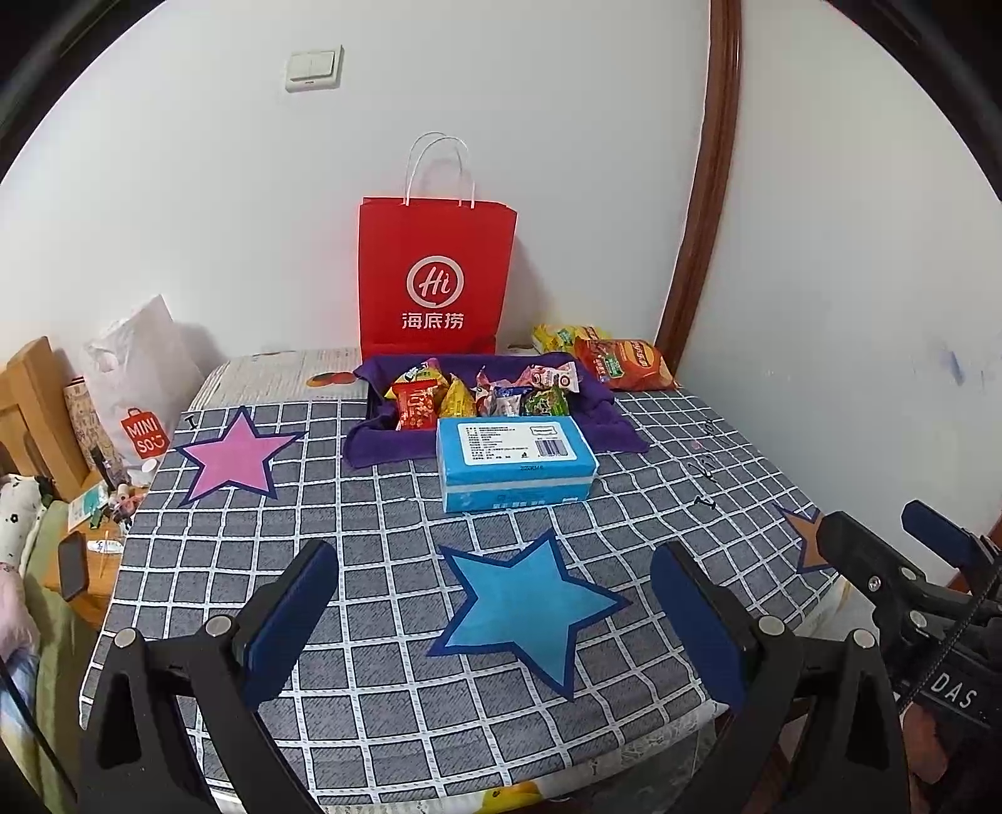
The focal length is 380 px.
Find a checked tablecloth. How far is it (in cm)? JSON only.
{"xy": [376, 533], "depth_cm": 34.4}
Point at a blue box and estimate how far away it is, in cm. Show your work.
Pixel: (515, 463)
Edges: (439, 467), (595, 457)
Size in the image = sqrt((595 - 439)^2 + (467 - 457)^2) = 156 px
True size: about 15.9 cm
Distance from the camera = focal length * true size / size in the image = 380 * 15.9 / 156 = 38.7 cm
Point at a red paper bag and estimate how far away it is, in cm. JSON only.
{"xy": [436, 276], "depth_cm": 52.8}
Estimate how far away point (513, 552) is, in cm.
34.8
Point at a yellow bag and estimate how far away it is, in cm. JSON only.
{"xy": [561, 335], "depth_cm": 68.4}
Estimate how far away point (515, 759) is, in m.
0.185
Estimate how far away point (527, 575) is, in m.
0.325
